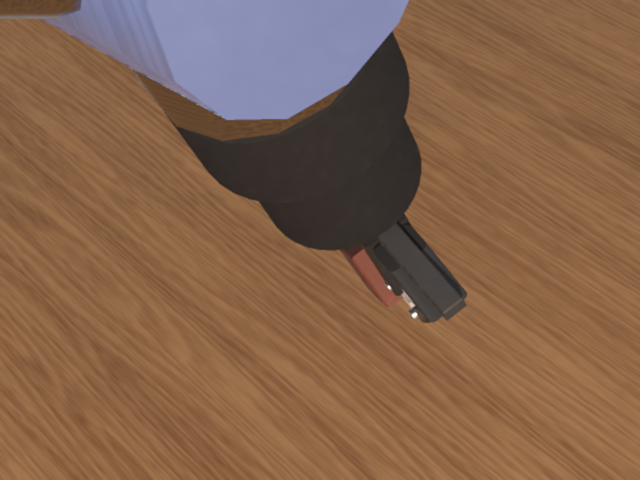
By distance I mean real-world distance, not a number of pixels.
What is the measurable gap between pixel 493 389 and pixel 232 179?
0.28 meters

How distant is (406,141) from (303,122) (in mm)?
70

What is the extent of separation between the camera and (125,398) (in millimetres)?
676

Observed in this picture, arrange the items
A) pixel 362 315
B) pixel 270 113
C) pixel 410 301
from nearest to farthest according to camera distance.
pixel 270 113, pixel 410 301, pixel 362 315

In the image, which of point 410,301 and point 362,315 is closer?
point 410,301

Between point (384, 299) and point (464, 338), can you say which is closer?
point (384, 299)

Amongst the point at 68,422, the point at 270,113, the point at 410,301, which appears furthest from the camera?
the point at 68,422

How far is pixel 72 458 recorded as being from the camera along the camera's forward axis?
64.6 centimetres

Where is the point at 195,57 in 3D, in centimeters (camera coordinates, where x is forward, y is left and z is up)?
(31.5, 2.8, 4.1)

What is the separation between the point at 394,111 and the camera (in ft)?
1.38

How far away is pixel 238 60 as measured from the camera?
32.6 cm

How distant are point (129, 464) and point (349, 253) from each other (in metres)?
0.18

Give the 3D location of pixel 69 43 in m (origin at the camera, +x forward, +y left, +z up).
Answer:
(0.948, 0.168, 0.132)

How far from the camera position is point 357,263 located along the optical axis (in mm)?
516

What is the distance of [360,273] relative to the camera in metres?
0.53

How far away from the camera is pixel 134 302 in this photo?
0.73 m

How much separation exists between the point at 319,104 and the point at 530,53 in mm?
548

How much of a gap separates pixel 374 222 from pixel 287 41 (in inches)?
5.29

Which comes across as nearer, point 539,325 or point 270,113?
point 270,113

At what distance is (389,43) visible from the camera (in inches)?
16.30

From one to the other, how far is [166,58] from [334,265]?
0.45 metres

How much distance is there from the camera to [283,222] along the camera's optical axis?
0.46 m

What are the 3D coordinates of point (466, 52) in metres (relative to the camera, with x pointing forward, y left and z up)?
(0.919, -0.095, 0.122)
